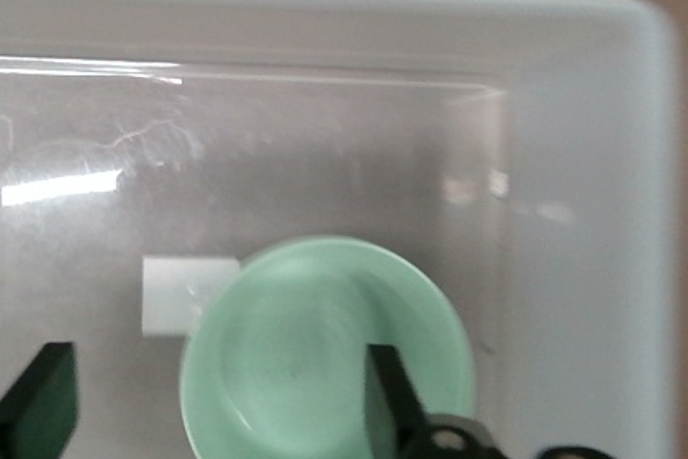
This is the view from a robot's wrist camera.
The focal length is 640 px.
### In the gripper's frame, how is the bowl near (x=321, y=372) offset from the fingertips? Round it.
4 cm right, 6 cm down and 14 cm forward.

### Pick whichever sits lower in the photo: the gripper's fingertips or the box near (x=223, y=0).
The gripper's fingertips.

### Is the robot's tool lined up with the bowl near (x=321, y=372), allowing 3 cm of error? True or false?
False.

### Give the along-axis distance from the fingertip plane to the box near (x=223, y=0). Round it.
About 7 cm.

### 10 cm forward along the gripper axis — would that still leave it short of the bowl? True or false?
True.

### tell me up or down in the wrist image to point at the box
Up.

